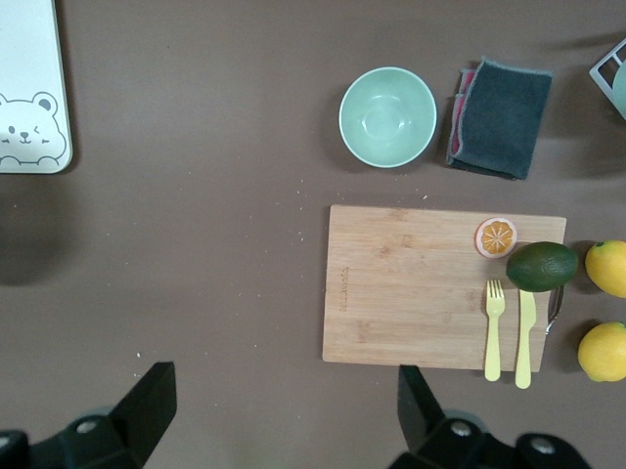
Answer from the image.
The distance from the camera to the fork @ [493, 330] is 54.8 centimeters.
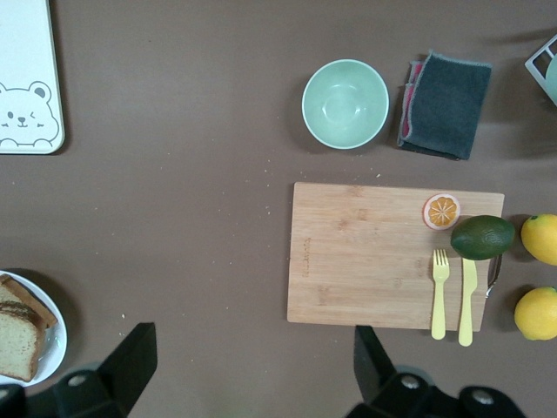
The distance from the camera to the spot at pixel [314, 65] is 50.4 centimeters.
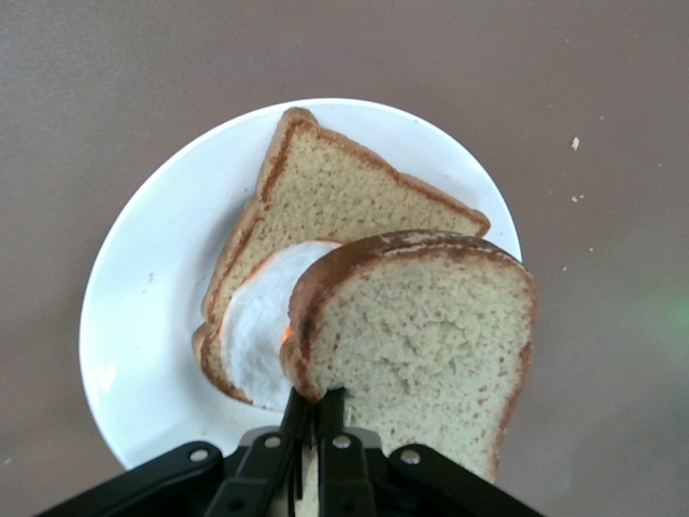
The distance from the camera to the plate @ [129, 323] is 17.5 centimeters.
